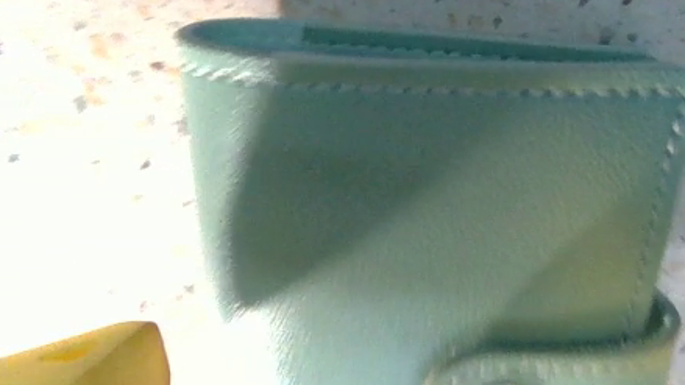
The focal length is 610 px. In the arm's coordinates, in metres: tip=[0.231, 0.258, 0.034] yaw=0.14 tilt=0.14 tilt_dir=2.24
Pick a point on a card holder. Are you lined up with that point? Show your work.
Card holder: pixel (436, 215)
Going straight down, the gripper lands at: (431, 352)
Offset right in the image ≈ 0.001 m
Offset up in the image ≈ 0.024 m
Image right, in the arm's axes = (cos(yaw), sin(yaw)) = (cos(0.14), sin(0.14)) = (0.990, 0.140)
Image up, in the arm's axes = (-sin(yaw), cos(yaw)) = (-0.140, 0.990)
Move = offset right × image right + offset up × image up = 0.001 × (0.990, 0.140) + 0.024 × (-0.140, 0.990) = (-0.002, 0.024) m
Goal = tip + move = (0.231, 0.258) + (-0.002, 0.024) = (0.229, 0.282) m
Length of the move = √((-0.002)² + 0.024²) = 0.024 m
Lined up (within 0.02 m)? 0.024 ≥ 0.02, so no
